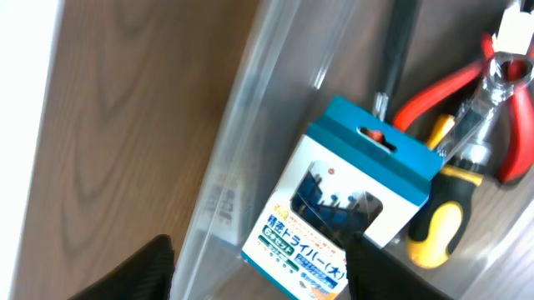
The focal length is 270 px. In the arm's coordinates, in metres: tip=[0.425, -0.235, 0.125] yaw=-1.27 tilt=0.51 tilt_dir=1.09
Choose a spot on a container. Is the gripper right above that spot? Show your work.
Container: at (280, 95)
Where the gripper would land: (313, 193)
Offset right in the picture ≈ -0.040 m
Offset up in the picture ≈ 0.066 m
Picture right, in the arm's axes = (cos(yaw), sin(yaw)) = (cos(-1.27), sin(-1.27)) = (0.296, -0.955)
Picture up, in the arm's axes = (-sin(yaw), cos(yaw)) = (0.955, 0.296)
Move = offset right × picture right + offset up × picture up = -0.040 × (0.296, -0.955) + 0.066 × (0.955, 0.296) = (0.051, 0.058) m
New position = tip + move = (0.425, -0.235) + (0.051, 0.058) = (0.476, -0.177) m
Distance to move = √(0.051² + 0.058²) = 0.077 m
Lined up (within 0.02 m)? 0.077 ≥ 0.02, so no
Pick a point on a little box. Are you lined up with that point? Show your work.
Little box: at (353, 187)
Where the gripper would land: (313, 193)
Offset right in the picture ≈ 0.024 m
Offset up in the picture ≈ 0.007 m
Picture right, in the arm's axes = (cos(yaw), sin(yaw)) = (cos(-1.27), sin(-1.27)) = (0.296, -0.955)
Picture up, in the arm's axes = (-sin(yaw), cos(yaw)) = (0.955, 0.296)
Move = offset right × picture right + offset up × picture up = 0.024 × (0.296, -0.955) + 0.007 × (0.955, 0.296) = (0.014, -0.021) m
New position = tip + move = (0.425, -0.235) + (0.014, -0.021) = (0.439, -0.256) m
Distance to move = √(0.014² + (-0.021)²) = 0.025 m
Lined up (within 0.02 m)? 0.025 ≥ 0.02, so no
